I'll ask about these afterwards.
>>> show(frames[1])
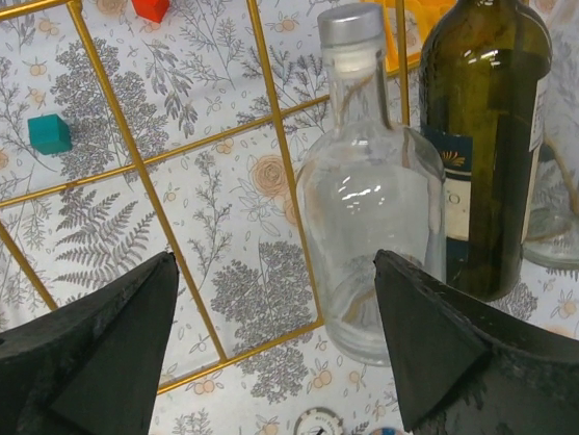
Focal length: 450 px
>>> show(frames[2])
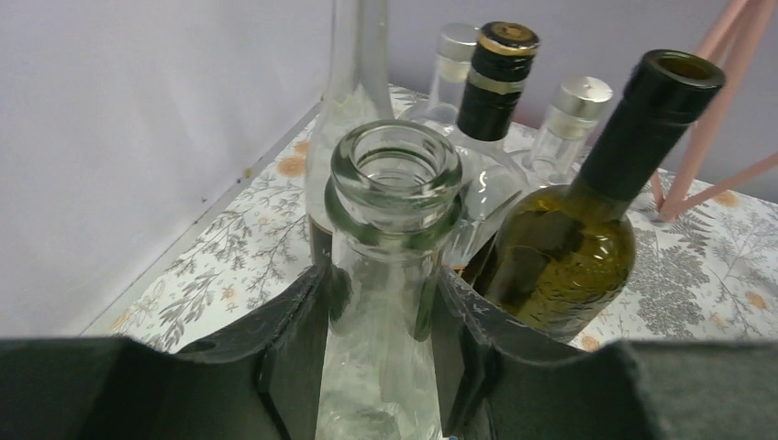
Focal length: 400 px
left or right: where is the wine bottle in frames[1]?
Right.

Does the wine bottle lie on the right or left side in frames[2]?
Right.

